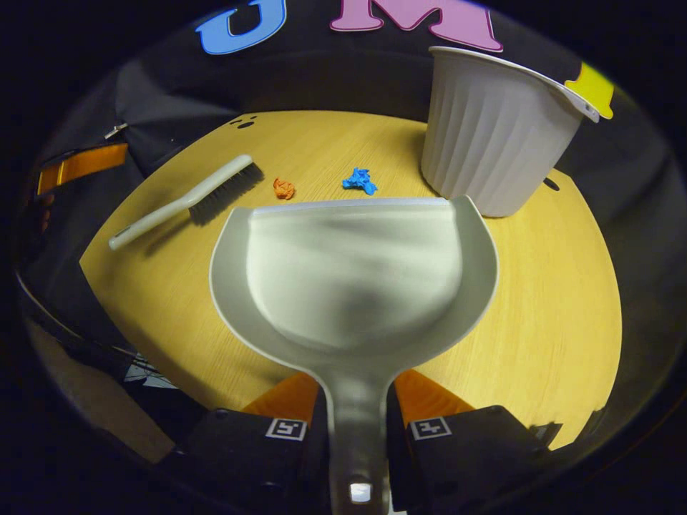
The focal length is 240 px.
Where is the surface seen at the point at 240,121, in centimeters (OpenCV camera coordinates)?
(-35.7, -52.8, 59.1)

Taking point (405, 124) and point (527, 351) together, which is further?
point (405, 124)

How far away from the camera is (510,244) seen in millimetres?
246

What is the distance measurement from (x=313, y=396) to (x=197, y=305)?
20.5 centimetres

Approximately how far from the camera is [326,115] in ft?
1.712

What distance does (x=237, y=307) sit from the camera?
15.7 cm

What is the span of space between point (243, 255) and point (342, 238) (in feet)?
0.310

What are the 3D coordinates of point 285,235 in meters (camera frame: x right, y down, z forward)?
(-0.055, -0.024, 0.211)

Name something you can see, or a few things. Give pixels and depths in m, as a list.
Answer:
- ribbed white bin (491, 135): 0.169 m

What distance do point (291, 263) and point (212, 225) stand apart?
0.186 metres

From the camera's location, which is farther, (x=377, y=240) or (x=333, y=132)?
(x=333, y=132)

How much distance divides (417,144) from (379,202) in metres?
0.311

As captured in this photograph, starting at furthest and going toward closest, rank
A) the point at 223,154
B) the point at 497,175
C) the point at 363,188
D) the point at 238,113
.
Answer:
the point at 238,113 > the point at 223,154 > the point at 363,188 > the point at 497,175

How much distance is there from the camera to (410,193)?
12.20 inches

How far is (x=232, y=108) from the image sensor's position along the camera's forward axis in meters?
0.589

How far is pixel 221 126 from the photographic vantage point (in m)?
0.590

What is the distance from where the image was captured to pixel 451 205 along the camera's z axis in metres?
0.202

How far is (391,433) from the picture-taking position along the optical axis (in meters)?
0.063
